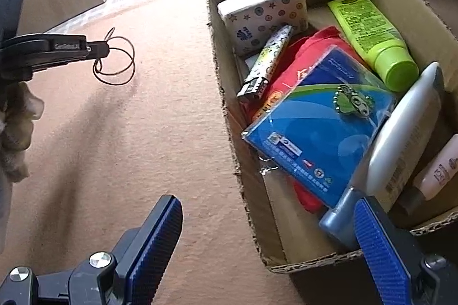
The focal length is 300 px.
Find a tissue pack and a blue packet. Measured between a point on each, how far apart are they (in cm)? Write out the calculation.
Tissue pack: pixel (265, 13), depth ≈ 25.4 cm
Blue packet: pixel (324, 124), depth ≈ 16.6 cm
Offset across the image ≈ 10.1 cm
Depth offset = 25.4 − 16.6 = 8.8 cm
Total distance = √(offset across the image² + depth offset²) = √(10.1² + 8.8²) = 13.4 cm
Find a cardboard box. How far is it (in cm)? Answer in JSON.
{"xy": [447, 38], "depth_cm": 19.2}
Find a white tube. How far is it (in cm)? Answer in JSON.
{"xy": [403, 138], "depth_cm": 17.3}
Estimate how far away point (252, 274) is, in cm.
20.1
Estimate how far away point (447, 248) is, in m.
0.18
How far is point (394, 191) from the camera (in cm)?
17.0
